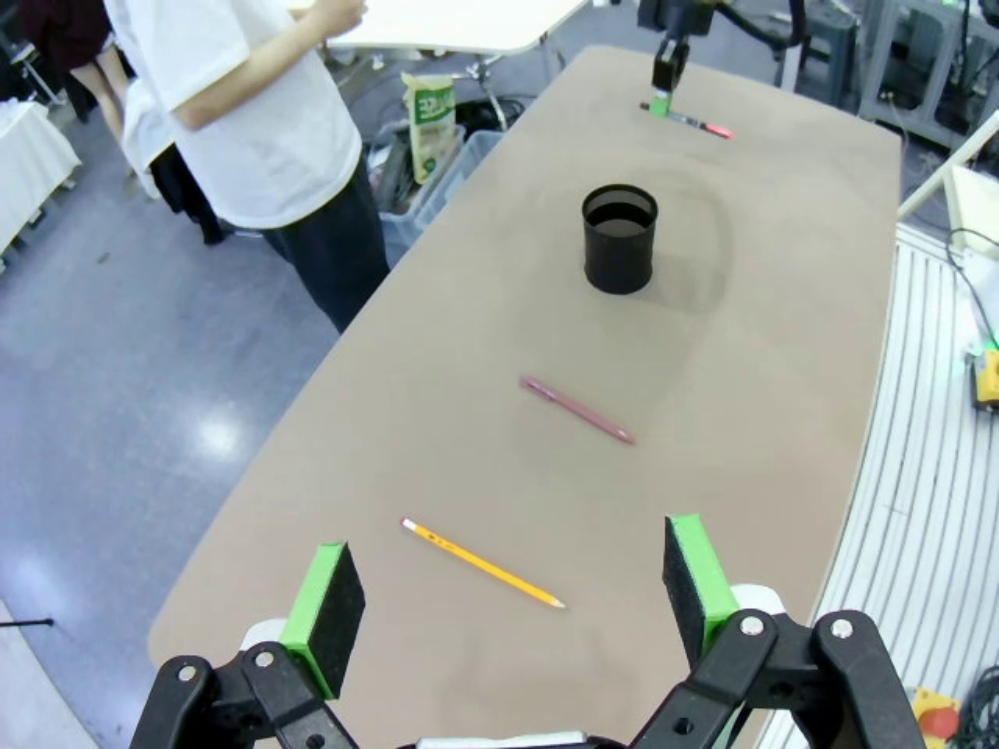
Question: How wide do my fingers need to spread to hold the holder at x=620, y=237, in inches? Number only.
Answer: 3.0

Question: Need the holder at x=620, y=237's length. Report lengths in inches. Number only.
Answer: 5.0

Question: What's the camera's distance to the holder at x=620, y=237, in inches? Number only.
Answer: 22.4

